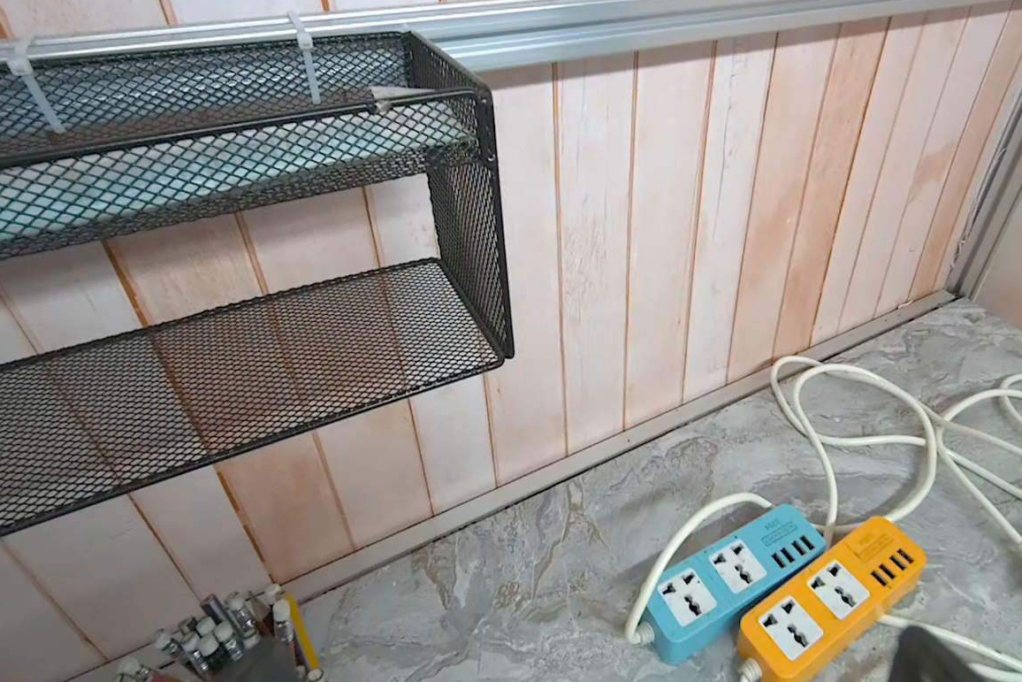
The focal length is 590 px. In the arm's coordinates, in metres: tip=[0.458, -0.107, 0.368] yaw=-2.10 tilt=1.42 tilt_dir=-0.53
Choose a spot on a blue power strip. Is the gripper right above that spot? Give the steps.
Blue power strip: pixel (708, 590)
Where the gripper would land: below the image
Gap right in the image: about 0.084 m
Gap up in the image: about 0.208 m
Image right, in the arm's axes = (cos(yaw), sin(yaw)) = (cos(-2.10), sin(-2.10)) = (-0.505, -0.863)
Image up, in the arm's axes = (-sin(yaw), cos(yaw)) = (0.863, -0.505)
Move = gap right * image right + gap up * image up = 0.084 * (-0.505, -0.863) + 0.208 * (0.863, -0.505) = (0.137, -0.178) m
Goal = tip + move = (0.458, -0.107) + (0.137, -0.178) = (0.595, -0.285) m
Distance to move = sqrt(0.137^2 + (-0.178)^2) = 0.225 m
Lined up (within 0.02 m)? 0.225 >= 0.02, so no
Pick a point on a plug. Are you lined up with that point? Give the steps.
Plug: pixel (832, 601)
Where the gripper would land: below the image
Gap right in the image: about 0.174 m
Gap up in the image: about 0.196 m
Image right, in the arm's axes = (cos(yaw), sin(yaw)) = (cos(-2.10), sin(-2.10)) = (-0.505, -0.863)
Image up, in the arm's axes = (-sin(yaw), cos(yaw)) = (0.863, -0.505)
Move = gap right * image right + gap up * image up = 0.174 * (-0.505, -0.863) + 0.196 * (0.863, -0.505) = (0.081, -0.249) m
Goal = tip + move = (0.458, -0.107) + (0.081, -0.249) = (0.539, -0.356) m
Distance to move = sqrt(0.081^2 + (-0.249)^2) = 0.262 m
Lined up (within 0.02 m)? 0.262 >= 0.02, so no
